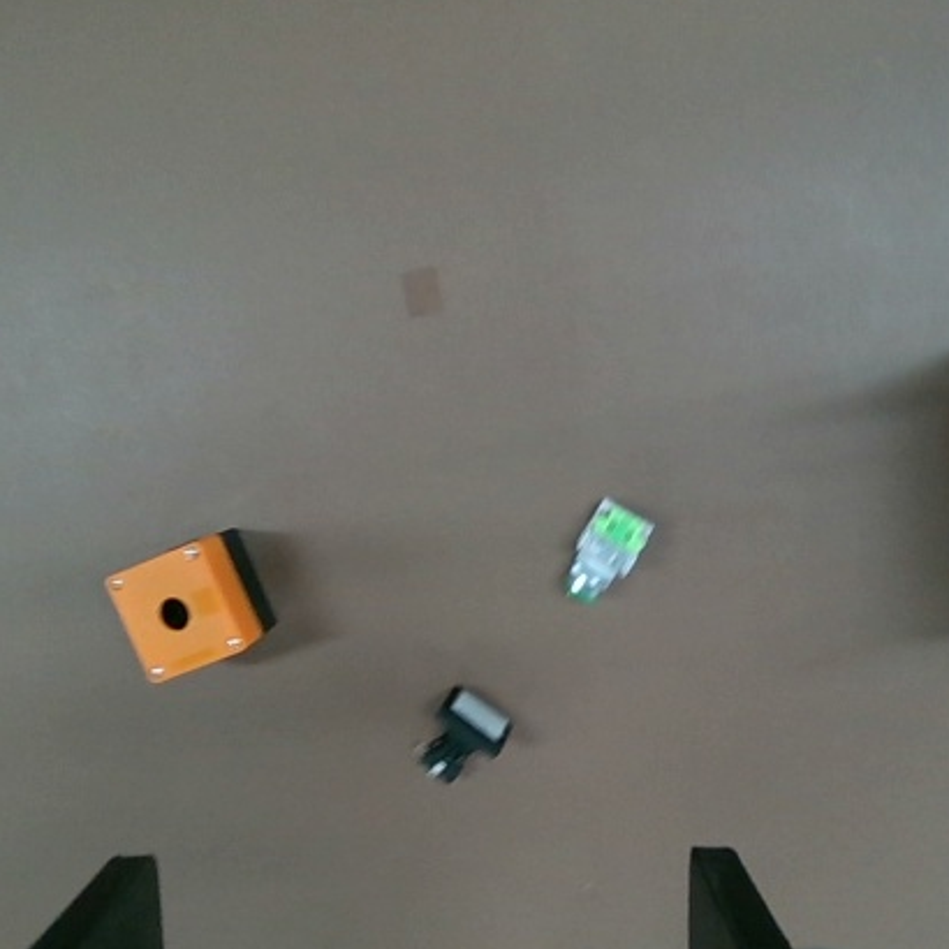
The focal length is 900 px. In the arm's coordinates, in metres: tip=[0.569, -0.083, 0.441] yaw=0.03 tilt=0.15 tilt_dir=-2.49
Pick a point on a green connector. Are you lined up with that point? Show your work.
Green connector: at (609, 547)
Where the gripper would land: (554, 506)
Error right in the image ≈ 0.036 m
Error up in the image ≈ -0.022 m
Image right, in the arm's axes = (cos(yaw), sin(yaw)) = (cos(0.03), sin(0.03)) = (1.000, 0.030)
Image up, in the arm's axes = (-sin(yaw), cos(yaw)) = (-0.030, 1.000)
Move = error right · image right + error up · image up = 0.036 · (1.000, 0.030) + (-0.022) · (-0.030, 1.000) = (0.037, -0.021) m
Target = tip + move = (0.569, -0.083) + (0.037, -0.021) = (0.606, -0.104) m
Distance to move = √(0.037² + (-0.021)²) = 0.043 m
Lined up (within 0.02 m)? 0.043 ≥ 0.02, so no
